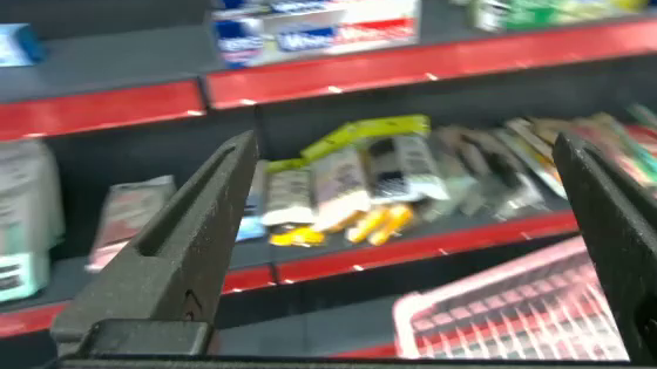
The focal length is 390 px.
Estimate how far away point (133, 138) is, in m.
0.891
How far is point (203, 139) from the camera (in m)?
0.917
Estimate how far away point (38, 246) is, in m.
0.760
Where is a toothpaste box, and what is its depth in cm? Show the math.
Position in the image: (366, 19)
Opposite edges: (219, 40), (419, 12)
Size in pixels = sqrt((419 - 219)^2 + (40 - 12)^2) = 202 px
Actual size ≈ 24.3 cm
Depth = focal length * actual size / size in pixels = 390 * 24.3 / 202 = 46.9 cm
